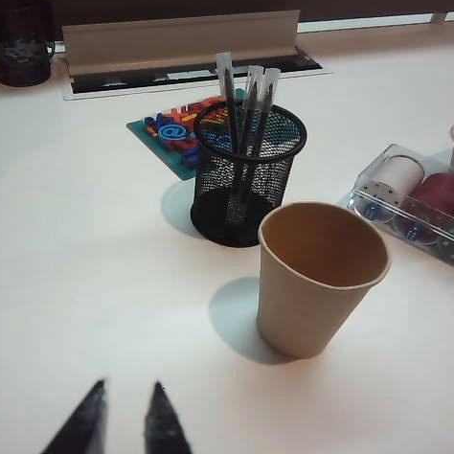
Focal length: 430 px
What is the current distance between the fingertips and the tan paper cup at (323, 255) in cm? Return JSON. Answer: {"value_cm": 24.6}
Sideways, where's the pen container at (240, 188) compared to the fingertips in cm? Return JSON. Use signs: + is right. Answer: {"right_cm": 6.2}
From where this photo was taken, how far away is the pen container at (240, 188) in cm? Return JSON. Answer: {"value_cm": 34.5}
